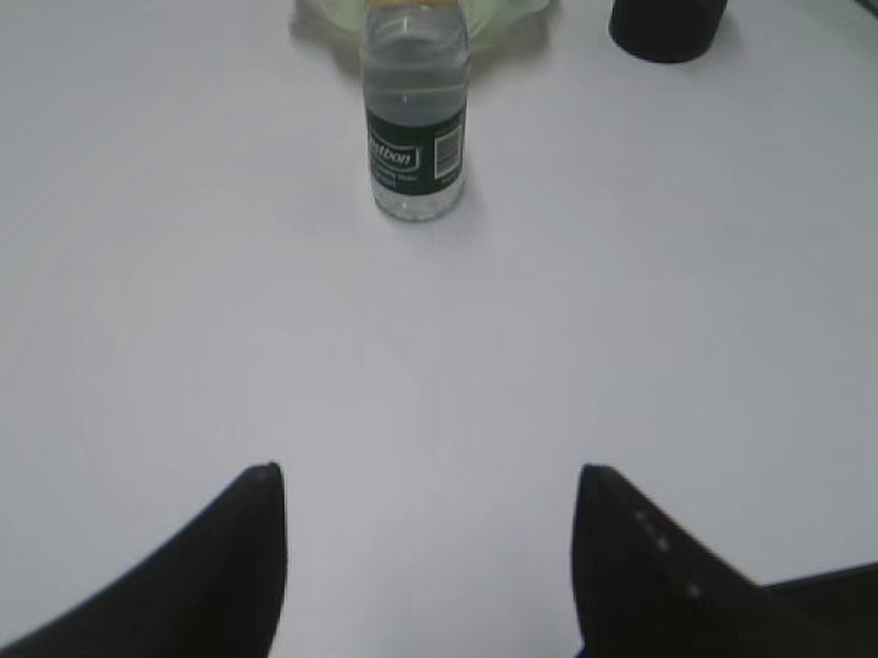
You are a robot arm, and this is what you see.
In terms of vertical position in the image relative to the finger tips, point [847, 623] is further down.
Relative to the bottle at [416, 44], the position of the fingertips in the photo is lower.
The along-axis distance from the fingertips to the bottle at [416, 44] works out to 28.0 cm.
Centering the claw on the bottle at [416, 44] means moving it 0.2 cm left and 7.5 cm up.
